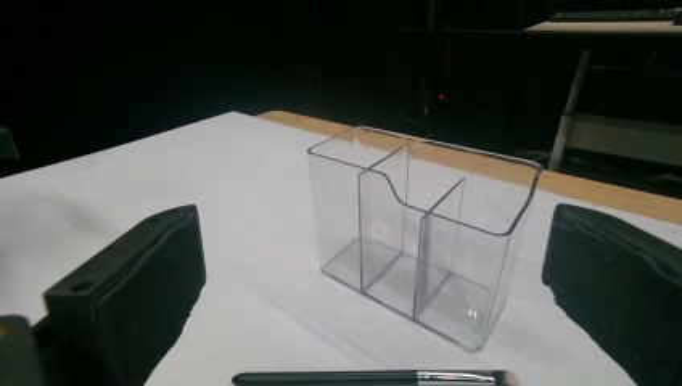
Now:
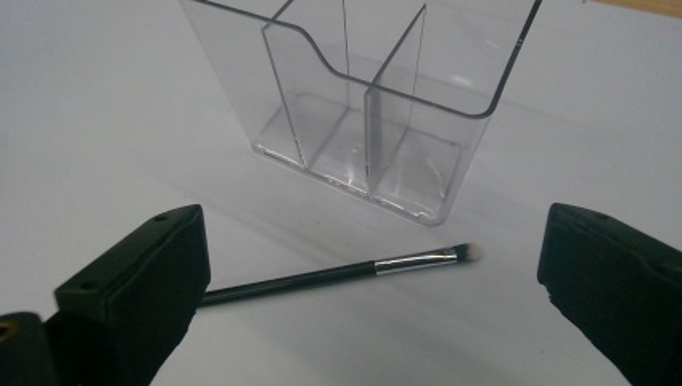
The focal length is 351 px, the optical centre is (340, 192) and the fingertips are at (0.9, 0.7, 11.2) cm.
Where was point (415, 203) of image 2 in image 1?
[455, 331]
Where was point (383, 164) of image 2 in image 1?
[428, 296]
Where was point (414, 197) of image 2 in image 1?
[454, 326]
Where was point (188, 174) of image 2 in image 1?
[266, 282]
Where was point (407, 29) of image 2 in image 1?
[452, 190]
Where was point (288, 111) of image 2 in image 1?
[360, 239]
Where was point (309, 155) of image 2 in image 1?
[367, 282]
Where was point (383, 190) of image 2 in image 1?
[427, 317]
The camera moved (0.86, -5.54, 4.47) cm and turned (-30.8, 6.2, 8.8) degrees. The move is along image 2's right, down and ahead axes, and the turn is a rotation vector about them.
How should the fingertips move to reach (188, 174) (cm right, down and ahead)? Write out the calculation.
Match in image 1: (266, 282)
Lens distortion: small
Without the rotation = (266, 282) rotated by (30.8, -6.2, -8.8) degrees = (225, 103)
Parallax in y = 103 − 174 = -71 px
Pixels from centre = 103 − 192 = -89 px
Depth = (focal length × move down − pixels from centre × move ahead) ÷ parallax = (351 × (-5.54) − (-89) × 4.47) ÷ (-71) = (-1944.54 − (-397.83)) ÷ (-71) = -1546.71 ÷ (-71) = 21.8 cm
Right of the camera = (x − centre x) × depth ÷ focal length = (188 − 340) × 21.8 ÷ 351 = -9.4 cm
Down from the camera = (y − centre y) × depth ÷ focal length = (174 − 192) × 21.8 ÷ 351 = -1.1 cm
From the fingertips = (right, down, depth) − fingertips = (-9.4, -1.1, 21.8) − (0.9, 0.7, 11.2) = (-10.3, -1.8, 10.6) cm
Is that point where the fingertips would close? no
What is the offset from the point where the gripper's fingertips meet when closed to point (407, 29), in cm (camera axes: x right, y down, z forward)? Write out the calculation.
Match in image 1: (452, 190)
Lens distortion: small
Without the rotation = (452, 190) rotated by (30.8, -6.2, -8.8) degrees = (409, -34)
Parallax in y = -34 − 29 = -63 px
Pixels from centre = -34 − 192 = -226 px
Depth = (focal length × move down − pixels from centre × move ahead) ÷ parallax = (351 × (-5.54) − (-226) × 4.47) ÷ (-63) = (-1944.54 − (-1010.22)) ÷ (-63) = -934.32 ÷ (-63) = 14.8 cm
Right of the camera = (x − centre x) × depth ÷ focal length = (407 − 340) × 14.8 ÷ 351 = 2.8 cm
Down from the camera = (y − centre y) × depth ÷ focal length = (29 − 192) × 14.8 ÷ 351 = -6.9 cm
From the fingertips = (right, down, depth) − fingertips = (2.8, -6.9, 14.8) − (0.9, 0.7, 11.2) = (1.9, -7.6, 3.6) cm
Is that point where the fingertips would close? no
